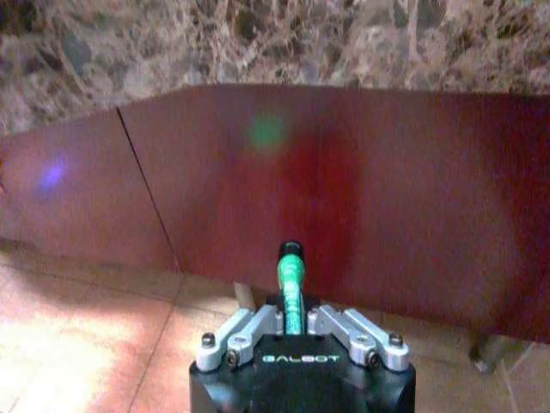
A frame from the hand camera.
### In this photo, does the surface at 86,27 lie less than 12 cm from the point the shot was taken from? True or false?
false

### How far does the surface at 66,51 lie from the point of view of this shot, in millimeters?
279 mm.

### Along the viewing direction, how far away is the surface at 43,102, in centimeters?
Maybe 30 cm.

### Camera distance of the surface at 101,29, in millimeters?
Roughly 277 mm.

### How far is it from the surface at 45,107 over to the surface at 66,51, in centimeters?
About 6 cm apart.

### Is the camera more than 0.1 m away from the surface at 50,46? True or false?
true

